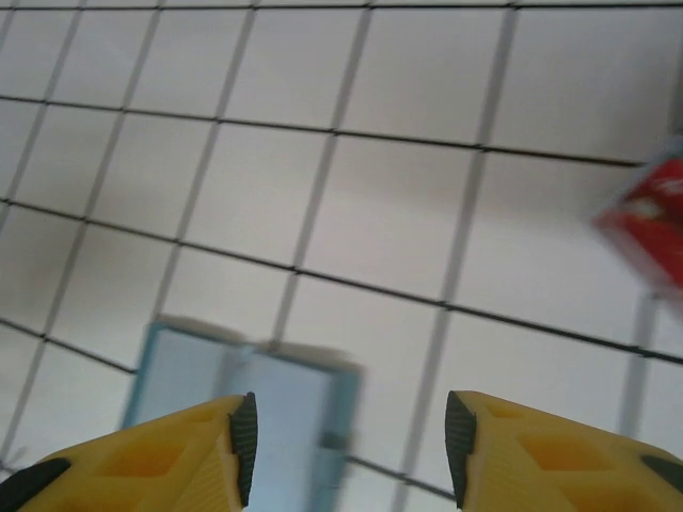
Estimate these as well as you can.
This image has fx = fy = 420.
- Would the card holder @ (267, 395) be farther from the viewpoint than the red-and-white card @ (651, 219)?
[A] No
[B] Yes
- [B] Yes
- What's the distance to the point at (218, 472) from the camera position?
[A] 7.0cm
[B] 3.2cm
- [A] 7.0cm
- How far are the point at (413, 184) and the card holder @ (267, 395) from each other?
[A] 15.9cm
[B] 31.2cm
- [A] 15.9cm
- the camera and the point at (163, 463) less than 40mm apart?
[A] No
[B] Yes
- [A] No
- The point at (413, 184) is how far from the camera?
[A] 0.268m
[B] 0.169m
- [A] 0.268m
